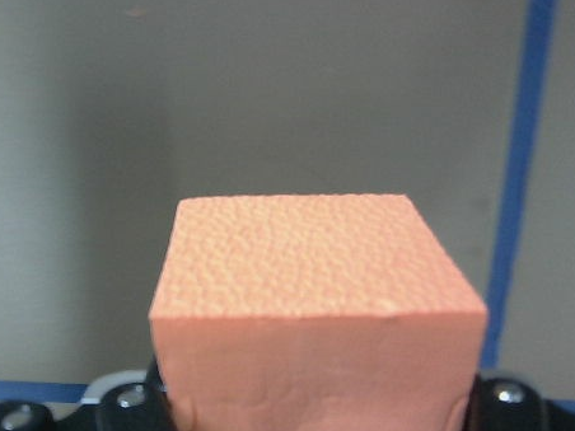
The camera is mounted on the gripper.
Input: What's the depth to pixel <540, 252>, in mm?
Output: It's 257 mm away.
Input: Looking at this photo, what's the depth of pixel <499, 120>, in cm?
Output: Maybe 23.7 cm.
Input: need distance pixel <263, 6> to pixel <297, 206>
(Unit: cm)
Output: About 10.6 cm apart.
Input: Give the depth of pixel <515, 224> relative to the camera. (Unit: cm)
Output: 25.2 cm, roughly.
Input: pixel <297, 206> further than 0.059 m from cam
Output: Yep.
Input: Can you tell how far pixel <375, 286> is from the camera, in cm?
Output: Its depth is about 11.3 cm.
